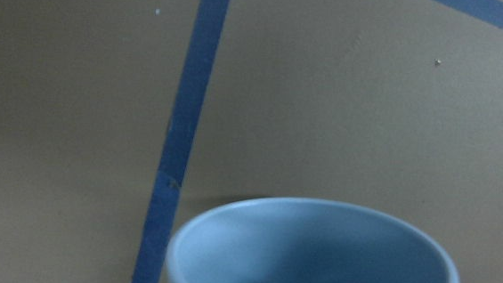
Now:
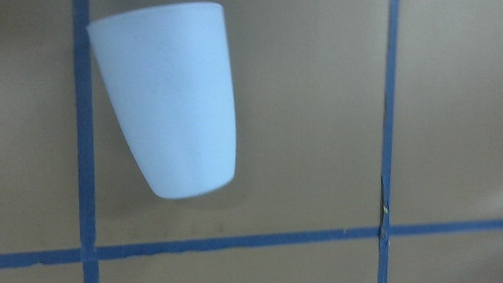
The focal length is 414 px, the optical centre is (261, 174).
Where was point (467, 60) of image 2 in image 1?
out of view
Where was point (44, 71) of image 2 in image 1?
[98, 213]
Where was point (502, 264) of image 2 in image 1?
out of view
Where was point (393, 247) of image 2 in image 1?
out of view
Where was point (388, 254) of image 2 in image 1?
out of view
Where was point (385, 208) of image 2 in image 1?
out of view
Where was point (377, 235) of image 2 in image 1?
out of view
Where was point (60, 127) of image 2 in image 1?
out of view
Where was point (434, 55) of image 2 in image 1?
out of view
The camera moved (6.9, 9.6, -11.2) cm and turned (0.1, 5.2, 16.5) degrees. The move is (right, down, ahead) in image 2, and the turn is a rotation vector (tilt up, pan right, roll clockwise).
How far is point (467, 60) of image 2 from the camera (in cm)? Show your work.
Match in image 1: out of view, so can't triangulate
Depth by eye ≈ 37.7 cm
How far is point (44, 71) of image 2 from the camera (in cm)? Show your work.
Match in image 1: (98, 213)
Lens distortion: small
With the camera's turn undone = (98, 213) rotated by (-0.1, -5.2, -16.5) degrees = (72, 267)
Disparity in y = 267 − 71 = 196 px
Pixels from centre = 267 − 174 = 93 px
Depth = (focal length × move down − pixels from centre × move ahead) ÷ disparity = (414 × 9.6 − 93 × (-11.2)) ÷ 196 = (3974.4 − (-1041.6)) ÷ 196 = 5016 ÷ 196 = 25.6 cm
